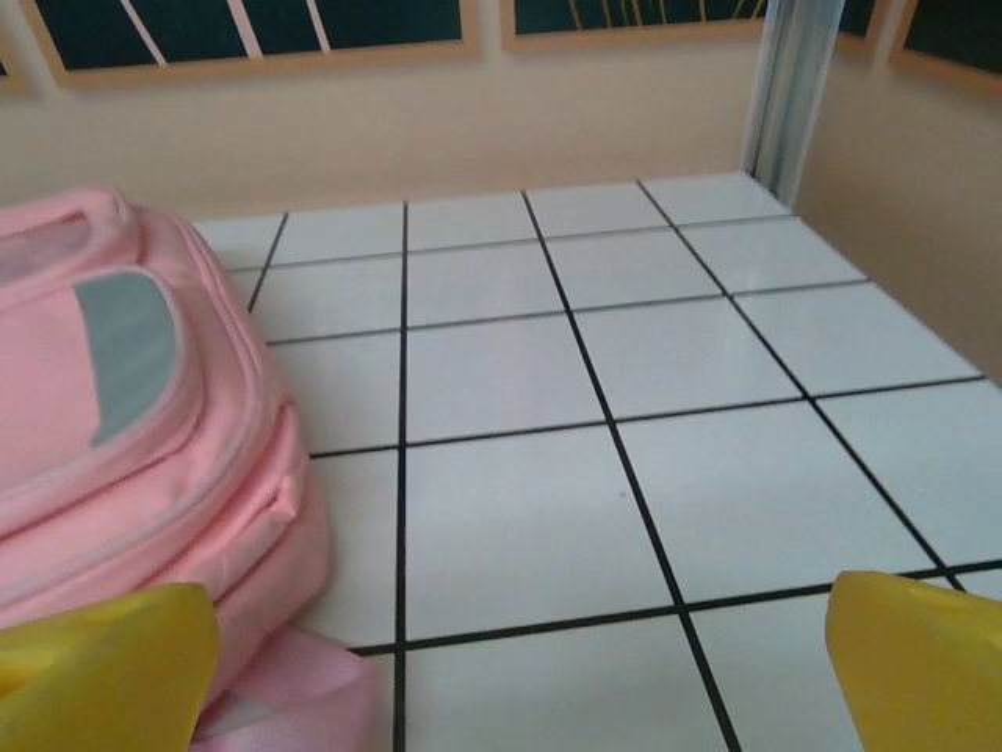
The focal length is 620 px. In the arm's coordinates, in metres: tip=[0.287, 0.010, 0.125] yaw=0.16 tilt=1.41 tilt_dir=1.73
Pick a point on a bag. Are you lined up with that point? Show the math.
Bag: at (141, 422)
Going straight down, the gripper lands: below the image
Gap right in the image ≈ -0.117 m
Gap up in the image ≈ 0.095 m
Image right, in the arm's axes = (cos(yaw), sin(yaw)) = (cos(0.16), sin(0.16)) = (0.987, 0.159)
Image up, in the arm's axes = (-sin(yaw), cos(yaw)) = (-0.159, 0.987)
Move = gap right · image right + gap up · image up = -0.117 · (0.987, 0.159) + 0.095 · (-0.159, 0.987) = (-0.131, 0.075) m
New position = tip + move = (0.287, 0.010) + (-0.131, 0.075) = (0.156, 0.085) m
Distance to move = √((-0.131)² + 0.075²) = 0.151 m
Lined up (within 0.02 m)? 0.151 ≥ 0.02, so no
